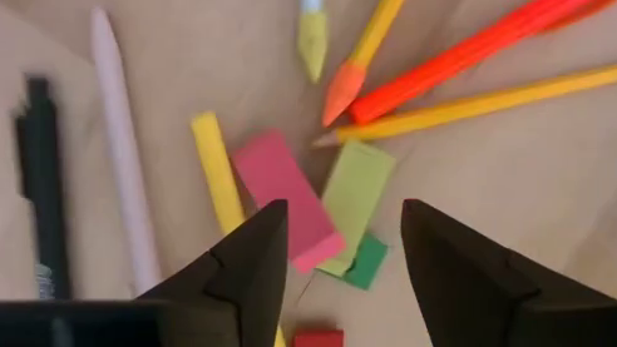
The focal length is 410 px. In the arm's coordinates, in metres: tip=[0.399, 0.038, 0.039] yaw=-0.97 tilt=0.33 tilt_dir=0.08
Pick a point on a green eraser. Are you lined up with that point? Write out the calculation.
Green eraser: pixel (373, 249)
Spot straight below the gripper: (321, 184)
Gap right in the image ≈ 0.022 m
Gap up in the image ≈ -0.027 m
Image right, in the arm's axes = (cos(yaw), sin(yaw)) = (cos(-0.97), sin(-0.97)) = (0.565, -0.825)
Image up, in the arm's axes = (-sin(yaw), cos(yaw)) = (0.825, 0.565)
Move = gap right × image right + gap up × image up = 0.022 × (0.565, -0.825) + (-0.027) × (0.825, 0.565) = (-0.010, -0.033) m
Goal = tip + move = (0.399, 0.038) + (-0.010, -0.033) = (0.389, 0.005) m
Length of the move = √((-0.010)² + (-0.033)²) = 0.034 m
Lined up (within 0.02 m)? 0.034 ≥ 0.02, so no
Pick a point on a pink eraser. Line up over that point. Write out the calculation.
Pink eraser: pixel (267, 168)
Spot straight below the gripper: (321, 184)
Gap right in the image ≈ -0.020 m
Gap up in the image ≈ 0.008 m
Image right, in the arm's axes = (cos(yaw), sin(yaw)) = (cos(-0.97), sin(-0.97)) = (0.565, -0.825)
Image up, in the arm's axes = (-sin(yaw), cos(yaw)) = (0.825, 0.565)
Move = gap right × image right + gap up × image up = -0.020 × (0.565, -0.825) + 0.008 × (0.825, 0.565) = (-0.005, 0.021) m
Goal = tip + move = (0.399, 0.038) + (-0.005, 0.021) = (0.394, 0.059) m
Length of the move = √((-0.005)² + 0.021²) = 0.022 m
Lined up already (within 0.02 m)? 0.022 ≥ 0.02, so no
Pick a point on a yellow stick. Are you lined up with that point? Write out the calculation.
Yellow stick: pixel (206, 129)
Spot straight below the gripper: (321, 184)
Gap right in the image ≈ -0.041 m
Gap up in the image ≈ 0.020 m
Image right, in the arm's axes = (cos(yaw), sin(yaw)) = (cos(-0.97), sin(-0.97)) = (0.565, -0.825)
Image up, in the arm's axes = (-sin(yaw), cos(yaw)) = (0.825, 0.565)
Move = gap right × image right + gap up × image up = -0.041 × (0.565, -0.825) + 0.020 × (0.825, 0.565) = (-0.007, 0.045) m
Goal = tip + move = (0.399, 0.038) + (-0.007, 0.045) = (0.392, 0.083) m
Length of the move = √((-0.007)² + 0.045²) = 0.046 m
Lined up (within 0.02 m)? 0.046 ≥ 0.02, so no
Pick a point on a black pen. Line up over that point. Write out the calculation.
Black pen: pixel (35, 122)
Spot straight below the gripper: (321, 184)
Gap right in the image ≈ -0.096 m
Gap up in the image ≈ 0.023 m
Image right, in the arm's axes = (cos(yaw), sin(yaw)) = (cos(-0.97), sin(-0.97)) = (0.565, -0.825)
Image up, in the arm's axes = (-sin(yaw), cos(yaw)) = (0.825, 0.565)
Move = gap right × image right + gap up × image up = -0.096 × (0.565, -0.825) + 0.023 × (0.825, 0.565) = (-0.035, 0.092) m
Goal = tip + move = (0.399, 0.038) + (-0.035, 0.092) = (0.364, 0.130) m
Length of the move = √((-0.035)² + 0.092²) = 0.098 m
Lined up already (within 0.02 m)? 0.098 ≥ 0.02, so no
